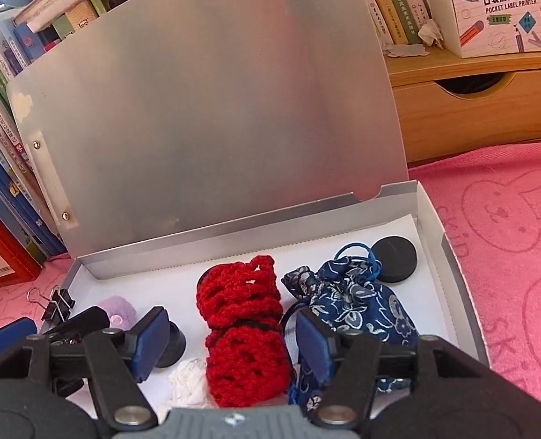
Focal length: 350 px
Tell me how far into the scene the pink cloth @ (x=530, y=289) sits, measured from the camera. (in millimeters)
About 173 millimeters.
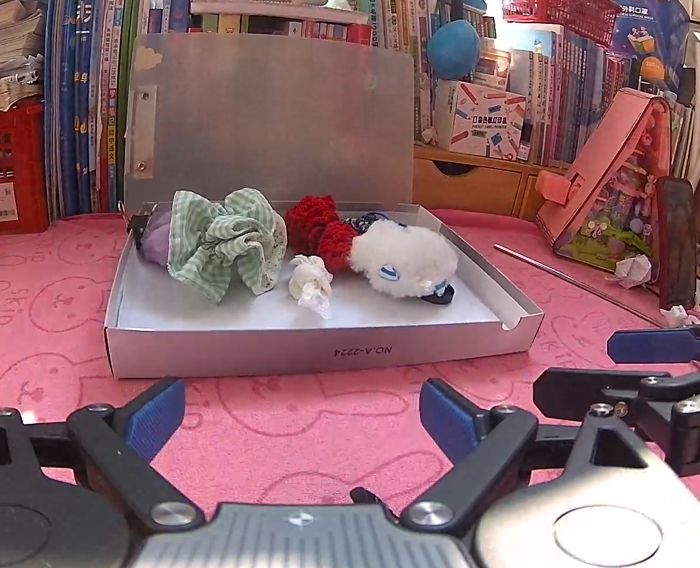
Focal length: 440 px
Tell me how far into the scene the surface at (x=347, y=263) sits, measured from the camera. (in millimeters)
About 354 millimeters.
